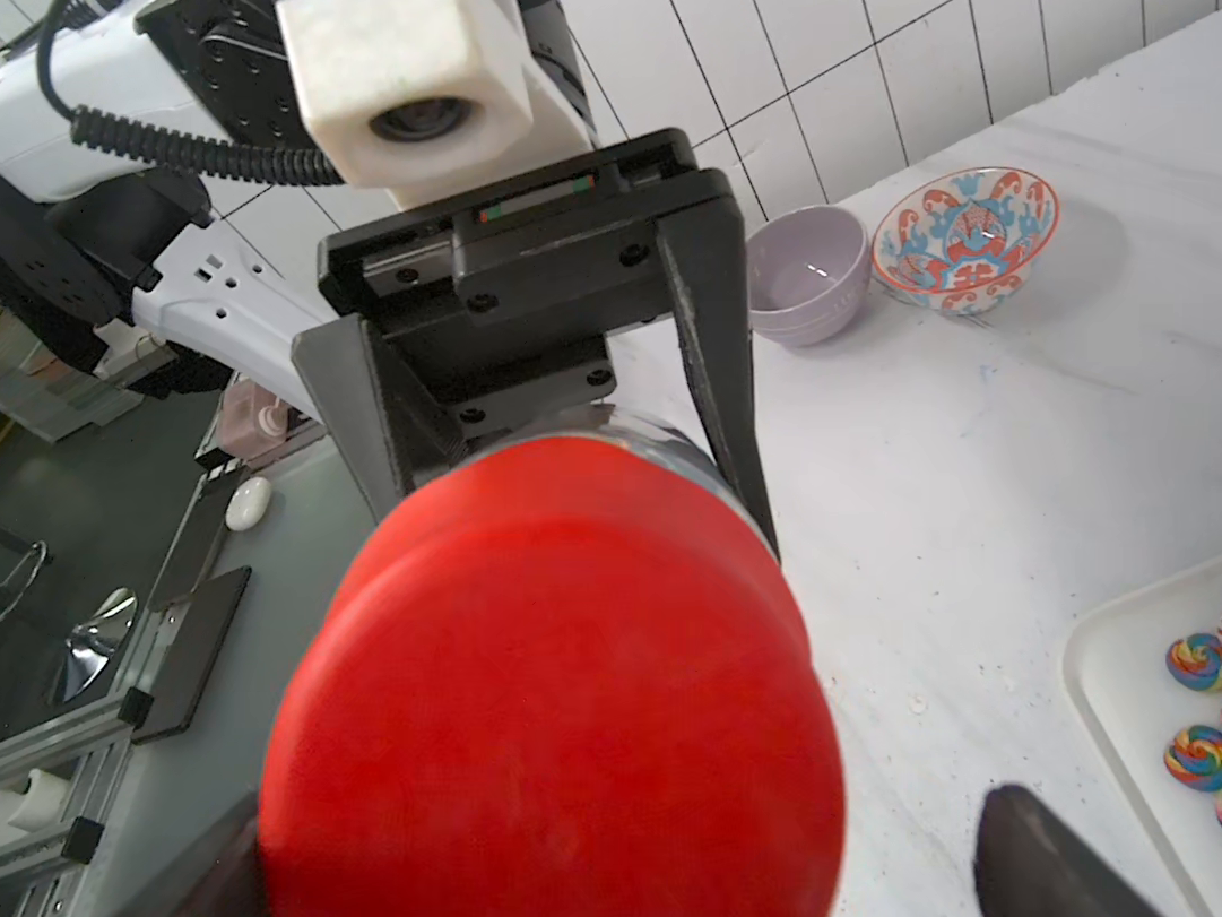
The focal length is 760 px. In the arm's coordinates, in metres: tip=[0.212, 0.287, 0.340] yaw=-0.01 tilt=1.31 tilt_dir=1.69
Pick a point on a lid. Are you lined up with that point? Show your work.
Lid: at (556, 746)
Spot straight below the gripper: (642, 826)
Error right in the picture ≈ 0.003 m
Error up in the picture ≈ -0.003 m
Picture right, in the arm's axes = (cos(yaw), sin(yaw)) = (cos(-0.01), sin(-0.01)) = (1.000, -0.010)
Picture up, in the arm's axes = (-sin(yaw), cos(yaw)) = (0.010, 1.000)
Move = error right · picture right + error up · picture up = 0.003 · (1.000, -0.010) + (-0.003) · (0.010, 1.000) = (0.003, -0.003) m
Goal = tip + move = (0.212, 0.287) + (0.003, -0.003) = (0.215, 0.284) m
Length of the move = √(0.003² + (-0.003)²) = 0.004 m
Lined up (within 0.02 m)? 0.004 < 0.02, so yes
